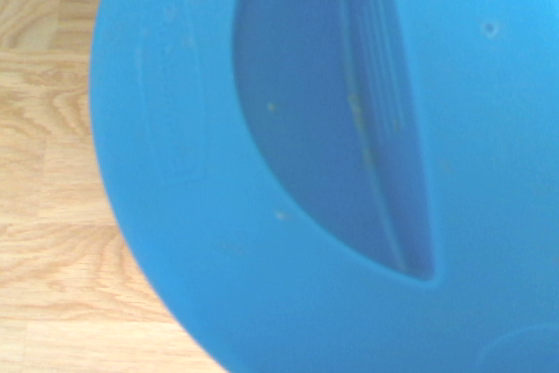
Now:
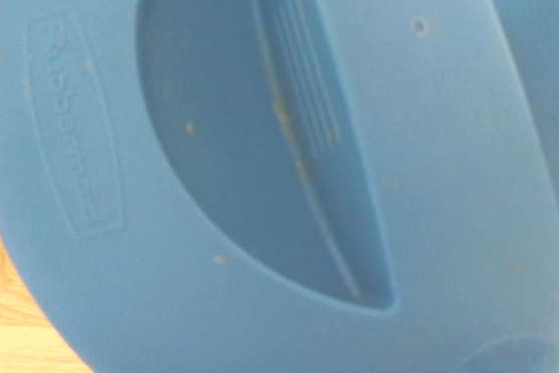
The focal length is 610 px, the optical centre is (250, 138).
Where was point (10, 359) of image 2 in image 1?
[132, 353]
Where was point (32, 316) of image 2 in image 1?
[151, 312]
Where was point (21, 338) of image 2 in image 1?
[141, 333]
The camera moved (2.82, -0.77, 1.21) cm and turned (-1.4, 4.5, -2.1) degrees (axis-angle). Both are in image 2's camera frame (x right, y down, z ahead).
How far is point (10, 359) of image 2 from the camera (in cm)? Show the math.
In image 1: (132, 353)
Lens distortion: small
Without the rotation = (132, 353) rotated by (1.4, -4.5, 2.1) degrees = (75, 335)
Disparity in x = 75 − 10 = 65 px
Pixels from centre = 75 − 250 = -175 px
Depth = (focal length × move right − pixels from centre × move ahead) / disparity = (610 × 2.82 − (-175) × 1.21) / 65 = (1720.2 − (-211.75)) / 65 = 1931.95 / 65 = 29.7 cm
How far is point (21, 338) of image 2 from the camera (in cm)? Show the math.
In image 1: (141, 333)
Lens distortion: small
Without the rotation = (141, 333) rotated by (1.4, -4.5, 2.1) degrees = (85, 315)
Disparity in x = 85 − 21 = 64 px
Pixels from centre = 85 − 250 = -165 px
Depth = (focal length × move right − pixels from centre × move ahead) / disparity = (610 × 2.82 − (-165) × 1.21) / 64 = (1720.2 − (-199.65)) / 64 = 1919.85 / 64 = 30.0 cm
